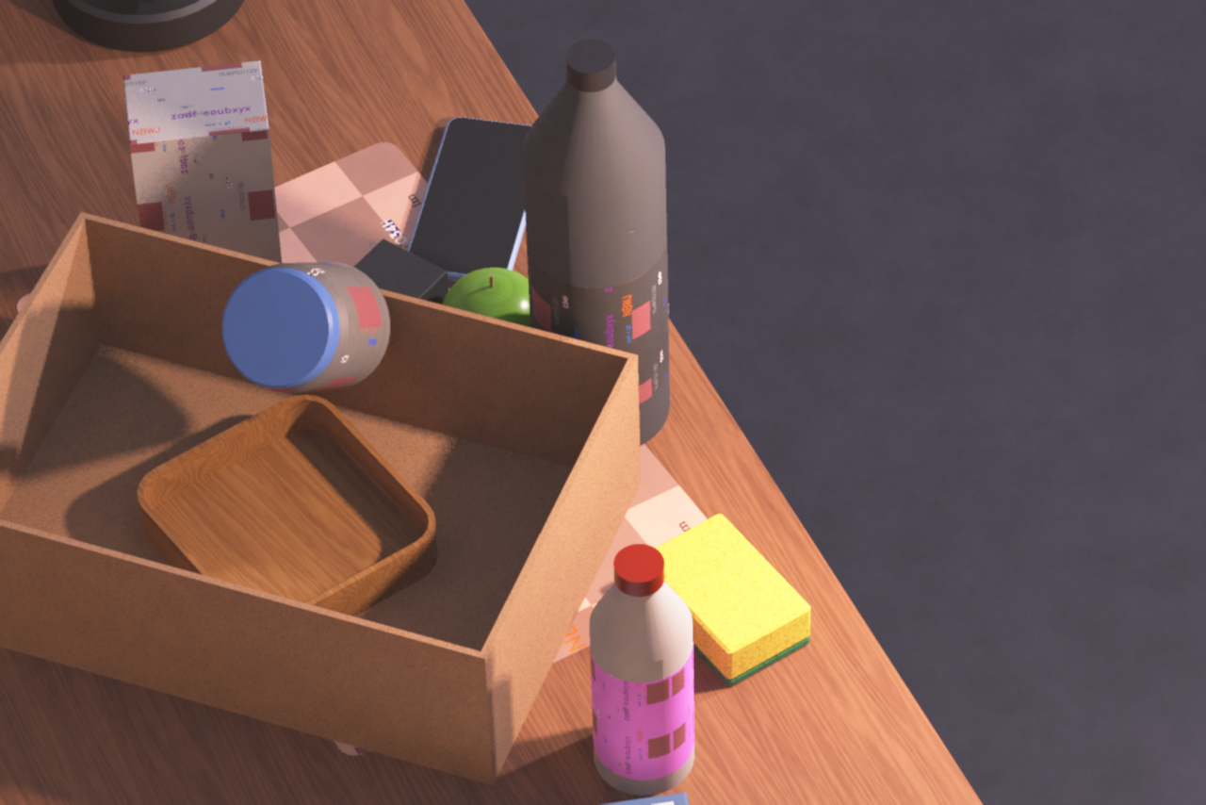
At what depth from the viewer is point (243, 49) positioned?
140.22 inches

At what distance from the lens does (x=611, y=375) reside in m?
3.207

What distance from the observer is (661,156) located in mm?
3147

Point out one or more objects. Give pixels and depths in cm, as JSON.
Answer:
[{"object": "bottle", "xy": [600, 223], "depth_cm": 314.1}, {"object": "tray", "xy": [291, 511], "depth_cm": 326.2}]

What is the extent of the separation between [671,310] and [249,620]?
1.448 meters

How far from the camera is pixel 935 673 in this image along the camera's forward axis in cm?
420.7

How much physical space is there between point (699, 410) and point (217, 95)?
371 millimetres

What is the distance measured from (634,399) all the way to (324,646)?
10.77 inches

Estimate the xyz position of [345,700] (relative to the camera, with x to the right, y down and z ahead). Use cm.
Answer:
(-15.6, 18.1, 310.8)

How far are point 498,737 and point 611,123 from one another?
0.378m

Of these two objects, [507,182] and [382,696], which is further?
[507,182]

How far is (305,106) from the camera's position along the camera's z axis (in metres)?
3.521

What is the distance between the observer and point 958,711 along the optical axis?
4180 millimetres

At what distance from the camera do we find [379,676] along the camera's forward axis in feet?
10.099

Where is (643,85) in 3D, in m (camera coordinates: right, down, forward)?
(0.037, -0.289, 4.685)

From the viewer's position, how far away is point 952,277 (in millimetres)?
4511

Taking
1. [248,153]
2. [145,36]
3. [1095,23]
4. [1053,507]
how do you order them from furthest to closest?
[1095,23] > [1053,507] > [145,36] > [248,153]

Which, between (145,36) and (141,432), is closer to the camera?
(141,432)
